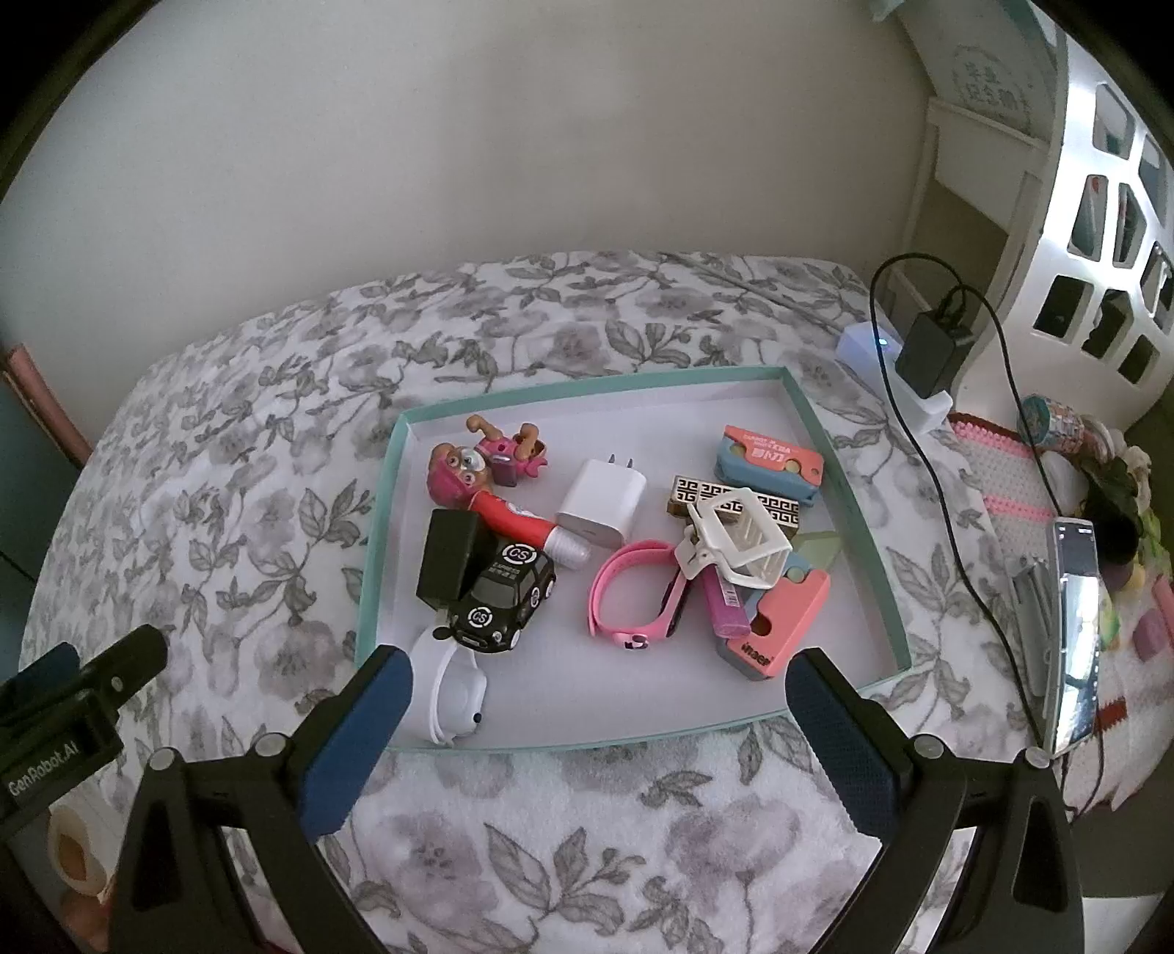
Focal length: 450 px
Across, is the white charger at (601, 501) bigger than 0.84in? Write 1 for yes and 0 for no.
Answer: 1
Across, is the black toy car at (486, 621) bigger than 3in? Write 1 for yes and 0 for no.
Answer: 0
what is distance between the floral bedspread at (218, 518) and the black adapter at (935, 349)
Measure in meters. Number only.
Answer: 0.618
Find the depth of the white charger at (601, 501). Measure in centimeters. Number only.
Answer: 25.3
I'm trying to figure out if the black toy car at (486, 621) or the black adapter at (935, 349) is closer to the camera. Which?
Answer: black toy car
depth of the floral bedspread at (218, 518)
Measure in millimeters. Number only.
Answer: 309
